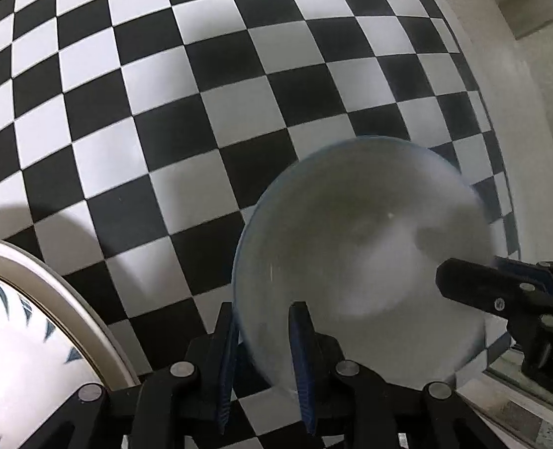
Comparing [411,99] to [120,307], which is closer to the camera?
[120,307]

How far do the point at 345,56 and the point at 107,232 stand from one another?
0.649 feet

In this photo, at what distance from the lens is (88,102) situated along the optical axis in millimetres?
156

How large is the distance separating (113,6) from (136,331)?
22.7 centimetres

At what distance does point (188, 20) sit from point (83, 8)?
86 millimetres

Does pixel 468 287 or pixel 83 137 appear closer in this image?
pixel 468 287

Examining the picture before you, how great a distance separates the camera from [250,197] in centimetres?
18.1

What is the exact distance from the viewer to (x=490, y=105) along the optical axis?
0.22m

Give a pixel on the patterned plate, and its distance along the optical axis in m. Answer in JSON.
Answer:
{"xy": [10, 340], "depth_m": 0.133}

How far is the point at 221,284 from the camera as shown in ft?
0.59

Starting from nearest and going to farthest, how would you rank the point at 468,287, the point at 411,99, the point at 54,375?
the point at 468,287 < the point at 54,375 < the point at 411,99

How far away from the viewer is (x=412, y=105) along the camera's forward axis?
0.20 m

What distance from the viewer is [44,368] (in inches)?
5.46

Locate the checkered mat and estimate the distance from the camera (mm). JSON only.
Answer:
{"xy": [140, 102], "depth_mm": 164}

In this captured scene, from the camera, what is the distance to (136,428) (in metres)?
0.05

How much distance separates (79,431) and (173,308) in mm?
128

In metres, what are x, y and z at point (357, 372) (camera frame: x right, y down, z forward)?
(0.023, 0.041, 0.075)

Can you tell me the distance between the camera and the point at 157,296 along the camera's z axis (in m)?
0.17

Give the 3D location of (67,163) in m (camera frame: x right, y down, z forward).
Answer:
(-0.130, -0.039, 0.155)
